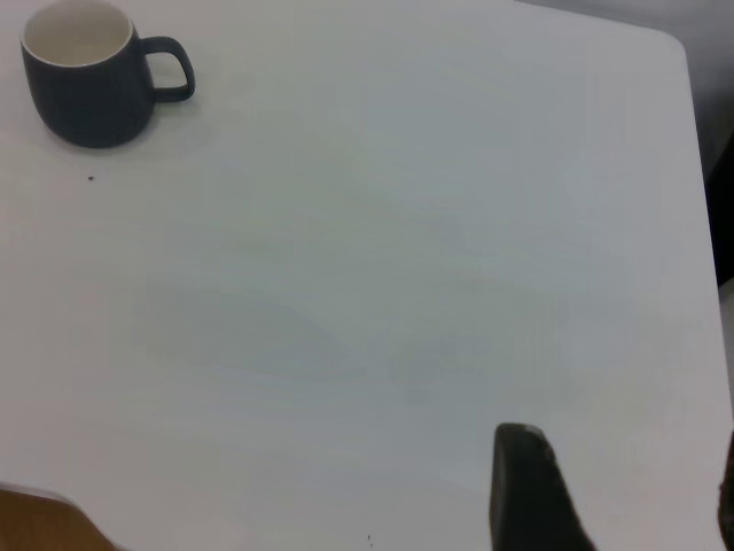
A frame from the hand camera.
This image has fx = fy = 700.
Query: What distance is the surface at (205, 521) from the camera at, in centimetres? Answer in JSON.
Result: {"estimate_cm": 43}
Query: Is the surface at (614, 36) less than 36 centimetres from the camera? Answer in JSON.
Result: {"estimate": false}
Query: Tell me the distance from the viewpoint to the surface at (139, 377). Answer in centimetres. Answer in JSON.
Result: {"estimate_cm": 47}
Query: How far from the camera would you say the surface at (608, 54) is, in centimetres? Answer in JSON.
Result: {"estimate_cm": 68}
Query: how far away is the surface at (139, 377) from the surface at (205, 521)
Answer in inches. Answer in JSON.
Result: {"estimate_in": 4}
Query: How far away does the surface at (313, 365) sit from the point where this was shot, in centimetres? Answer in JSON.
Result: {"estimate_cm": 49}
